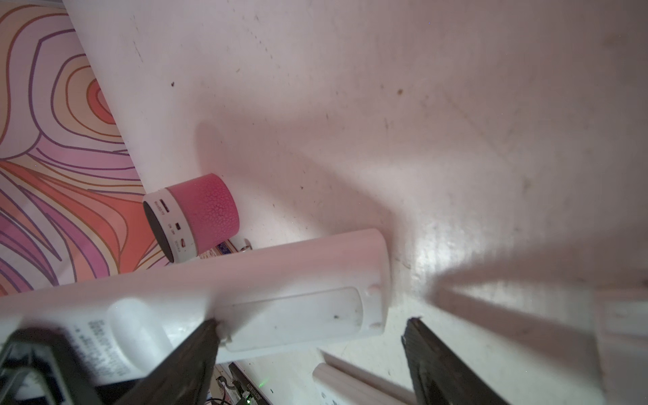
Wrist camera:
**Question:** Turning the photo upside down by spinning it 180 degrees, on which side would the pink speaker appear, right or left?
**Answer:** right

**Question:** Would pushing the pink speaker toward the gripper mean moving it leftward in the camera's view?
**Answer:** no

